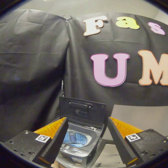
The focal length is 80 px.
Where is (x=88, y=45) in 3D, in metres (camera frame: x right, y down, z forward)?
(0.031, -0.372, 0.622)

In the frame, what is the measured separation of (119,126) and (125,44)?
62.3 cm

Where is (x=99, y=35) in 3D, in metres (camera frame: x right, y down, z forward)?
(0.123, -0.470, 0.563)

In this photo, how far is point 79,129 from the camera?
0.476m

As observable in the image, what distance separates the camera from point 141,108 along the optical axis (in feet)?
1.039

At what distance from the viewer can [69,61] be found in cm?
68.6

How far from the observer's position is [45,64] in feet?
1.786

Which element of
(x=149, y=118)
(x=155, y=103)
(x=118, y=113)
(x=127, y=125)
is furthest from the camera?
(x=155, y=103)

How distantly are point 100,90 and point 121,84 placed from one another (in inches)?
6.79

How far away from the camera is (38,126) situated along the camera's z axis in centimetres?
49.2

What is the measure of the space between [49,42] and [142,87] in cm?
83.9

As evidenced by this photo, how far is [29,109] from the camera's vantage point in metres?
0.461

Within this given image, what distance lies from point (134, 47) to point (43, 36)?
725 millimetres

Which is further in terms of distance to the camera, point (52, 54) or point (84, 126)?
point (52, 54)

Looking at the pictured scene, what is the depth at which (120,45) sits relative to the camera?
50.1 cm

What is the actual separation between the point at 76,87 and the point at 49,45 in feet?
1.579

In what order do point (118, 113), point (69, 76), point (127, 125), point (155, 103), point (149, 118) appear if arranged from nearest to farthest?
1. point (127, 125)
2. point (149, 118)
3. point (118, 113)
4. point (155, 103)
5. point (69, 76)

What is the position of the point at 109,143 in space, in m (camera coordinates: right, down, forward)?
(0.070, 0.197, 0.164)

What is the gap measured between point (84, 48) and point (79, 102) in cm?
50.9

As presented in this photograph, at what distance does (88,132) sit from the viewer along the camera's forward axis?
0.447m

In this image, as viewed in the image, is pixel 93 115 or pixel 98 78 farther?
pixel 98 78

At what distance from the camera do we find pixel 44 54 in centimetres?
52.6

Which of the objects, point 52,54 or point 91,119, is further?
point 52,54
